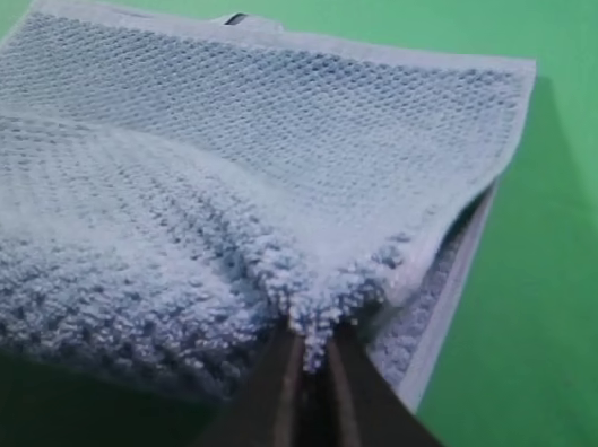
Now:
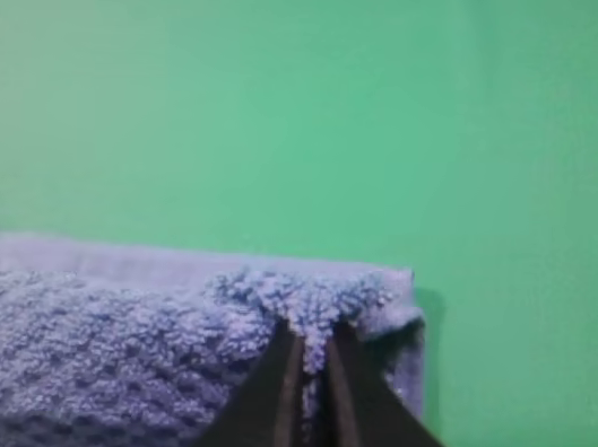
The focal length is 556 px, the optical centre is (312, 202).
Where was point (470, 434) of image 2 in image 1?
[566, 182]
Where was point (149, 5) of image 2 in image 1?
out of view
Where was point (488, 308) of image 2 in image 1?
[591, 123]
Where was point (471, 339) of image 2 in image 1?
[577, 137]
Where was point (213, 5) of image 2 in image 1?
out of view
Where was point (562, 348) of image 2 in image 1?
out of view
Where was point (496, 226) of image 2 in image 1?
out of view
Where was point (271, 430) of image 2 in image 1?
on the gripper
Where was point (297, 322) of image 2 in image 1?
moved
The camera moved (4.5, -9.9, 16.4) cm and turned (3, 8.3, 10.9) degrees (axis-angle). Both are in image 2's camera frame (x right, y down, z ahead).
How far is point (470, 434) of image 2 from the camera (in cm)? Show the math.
Match in image 1: (566, 182)
Lens distortion: small
With the camera's turn undone = (566, 182) rotated by (-3, -8.3, -10.9) degrees = (469, 174)
Shift in y = 174 − 434 = -260 px
Pixels from centre = 174 − 202 = -28 px
Depth = (focal length × move down − pixels from centre × move ahead) / shift = (556 × (-9.9) − (-28) × 16.4) / (-260) = (-5504.4 − (-459.2)) / (-260) = -5045.2 / (-260) = 19.4 cm
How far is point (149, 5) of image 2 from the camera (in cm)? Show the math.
Match in image 1: out of view, so can't triangulate
Depth ≈ 29.5 cm
